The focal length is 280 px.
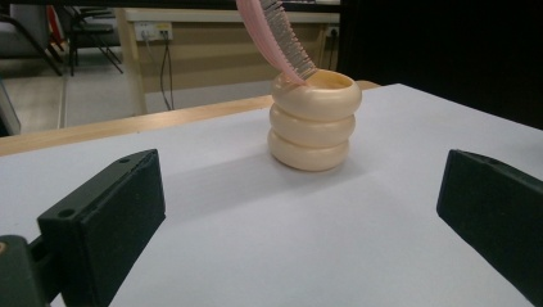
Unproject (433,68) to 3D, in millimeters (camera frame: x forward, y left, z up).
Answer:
(1194, -696, 365)

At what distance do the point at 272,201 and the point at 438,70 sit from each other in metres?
1.210

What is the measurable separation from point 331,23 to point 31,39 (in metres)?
2.760

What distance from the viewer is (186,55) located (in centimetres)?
149.3

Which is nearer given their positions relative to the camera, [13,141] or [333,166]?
[333,166]

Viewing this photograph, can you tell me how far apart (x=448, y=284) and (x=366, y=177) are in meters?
0.140

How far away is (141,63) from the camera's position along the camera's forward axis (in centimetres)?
141.2

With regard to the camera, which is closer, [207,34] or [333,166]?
[333,166]

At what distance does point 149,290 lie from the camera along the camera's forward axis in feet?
0.645

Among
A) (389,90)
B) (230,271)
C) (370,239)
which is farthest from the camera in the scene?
(389,90)

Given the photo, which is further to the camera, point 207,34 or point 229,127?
point 207,34

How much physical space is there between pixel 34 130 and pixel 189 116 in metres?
1.887

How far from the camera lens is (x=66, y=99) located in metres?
2.221

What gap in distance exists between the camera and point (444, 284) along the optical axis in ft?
0.709

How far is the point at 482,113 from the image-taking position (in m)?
0.533

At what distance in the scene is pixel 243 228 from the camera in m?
0.253

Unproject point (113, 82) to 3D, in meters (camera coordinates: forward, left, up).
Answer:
(2.601, 1.484, 0.664)

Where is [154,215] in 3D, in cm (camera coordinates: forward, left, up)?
(8.6, 3.6, -1.9)

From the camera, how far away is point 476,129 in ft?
1.558

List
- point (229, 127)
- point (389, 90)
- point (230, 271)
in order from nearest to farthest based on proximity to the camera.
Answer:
point (230, 271), point (229, 127), point (389, 90)

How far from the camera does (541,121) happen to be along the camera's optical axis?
963mm

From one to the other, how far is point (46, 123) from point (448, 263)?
2347 mm

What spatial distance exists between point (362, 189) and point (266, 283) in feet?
0.523
